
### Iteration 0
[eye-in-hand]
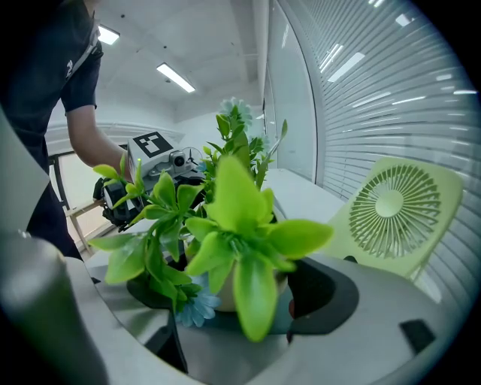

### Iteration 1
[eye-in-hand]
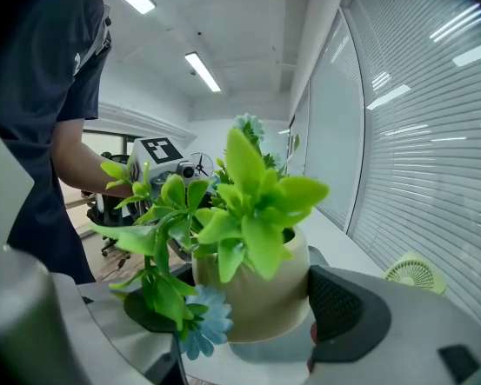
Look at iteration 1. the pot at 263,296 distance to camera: 0.069 m.
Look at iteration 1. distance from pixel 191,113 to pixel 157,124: 1.366 m.
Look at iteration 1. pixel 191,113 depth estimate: 3.470 m.
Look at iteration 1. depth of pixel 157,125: 2.466 m.
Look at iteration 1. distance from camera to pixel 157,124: 2.448 m.
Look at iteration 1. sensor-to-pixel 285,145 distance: 3.047 m.
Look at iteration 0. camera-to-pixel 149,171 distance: 0.158 m.
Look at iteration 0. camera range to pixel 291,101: 0.667 m.
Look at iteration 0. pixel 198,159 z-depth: 3.174 m.
